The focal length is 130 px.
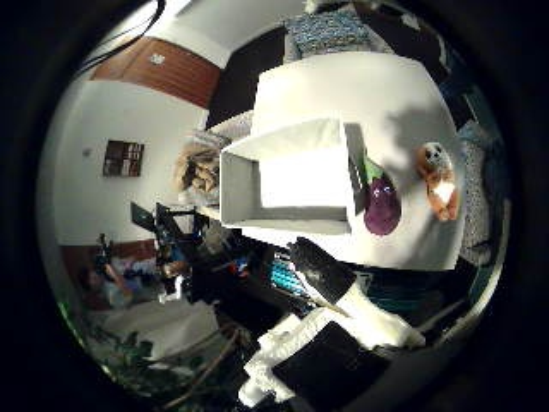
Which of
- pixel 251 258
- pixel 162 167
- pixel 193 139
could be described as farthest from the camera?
pixel 162 167

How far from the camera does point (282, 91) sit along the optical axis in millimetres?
436

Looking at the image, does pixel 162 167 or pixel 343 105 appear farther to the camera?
pixel 162 167

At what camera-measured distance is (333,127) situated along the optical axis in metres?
0.242

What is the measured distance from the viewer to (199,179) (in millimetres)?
907

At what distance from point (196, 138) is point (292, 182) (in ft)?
3.159

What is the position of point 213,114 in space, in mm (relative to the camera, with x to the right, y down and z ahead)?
(-1156, -1756, 2106)

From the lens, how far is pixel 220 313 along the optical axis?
3.571 ft

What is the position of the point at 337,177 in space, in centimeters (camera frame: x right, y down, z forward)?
(18.1, -7.1, 33.5)

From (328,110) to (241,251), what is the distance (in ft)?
3.439

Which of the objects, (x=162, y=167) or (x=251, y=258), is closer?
(x=251, y=258)

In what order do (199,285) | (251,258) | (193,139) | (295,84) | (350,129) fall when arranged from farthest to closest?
(251,258) → (193,139) → (199,285) → (295,84) → (350,129)

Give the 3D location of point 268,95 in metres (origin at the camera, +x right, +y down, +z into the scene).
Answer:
(-0.016, -0.479, 0.471)

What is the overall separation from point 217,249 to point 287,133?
4.191ft

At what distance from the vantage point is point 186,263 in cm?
65.4

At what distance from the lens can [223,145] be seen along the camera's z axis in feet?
3.528

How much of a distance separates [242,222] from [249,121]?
756 millimetres

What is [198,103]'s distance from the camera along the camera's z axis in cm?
202.1

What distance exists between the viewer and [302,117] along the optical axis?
395 mm

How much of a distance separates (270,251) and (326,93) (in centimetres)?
132.3

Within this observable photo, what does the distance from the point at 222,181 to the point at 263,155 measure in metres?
0.161

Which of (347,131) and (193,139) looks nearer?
(347,131)

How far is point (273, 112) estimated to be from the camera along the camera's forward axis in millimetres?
456
